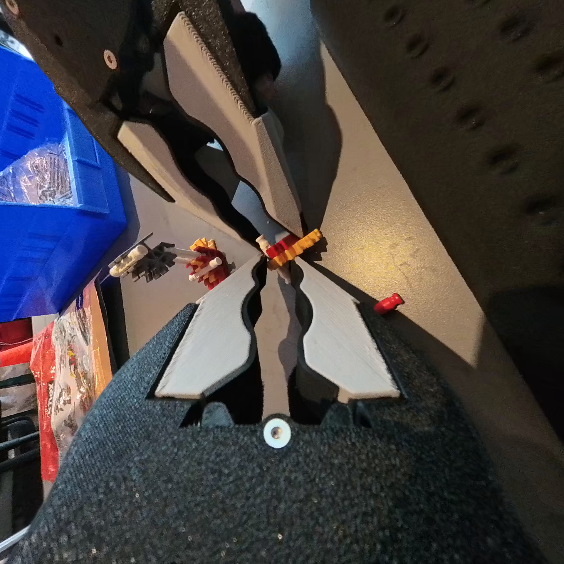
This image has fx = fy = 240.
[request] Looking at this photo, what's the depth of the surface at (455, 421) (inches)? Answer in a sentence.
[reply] The camera is separated from the surface at (455, 421) by 2.2 inches.
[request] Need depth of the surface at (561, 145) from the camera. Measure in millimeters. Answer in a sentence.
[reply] Looking through the camera, the surface at (561, 145) is about 78 millimeters away.
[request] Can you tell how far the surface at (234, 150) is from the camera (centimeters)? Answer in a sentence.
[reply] The estimated depth of the surface at (234, 150) from the camera is 11.0 centimeters.
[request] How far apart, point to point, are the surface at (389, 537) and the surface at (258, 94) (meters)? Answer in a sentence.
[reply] The vector from the surface at (389, 537) to the surface at (258, 94) has a length of 0.139 meters.
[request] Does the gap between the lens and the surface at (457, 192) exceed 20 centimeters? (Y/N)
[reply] N
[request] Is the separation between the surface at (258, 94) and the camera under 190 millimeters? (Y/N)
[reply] Y
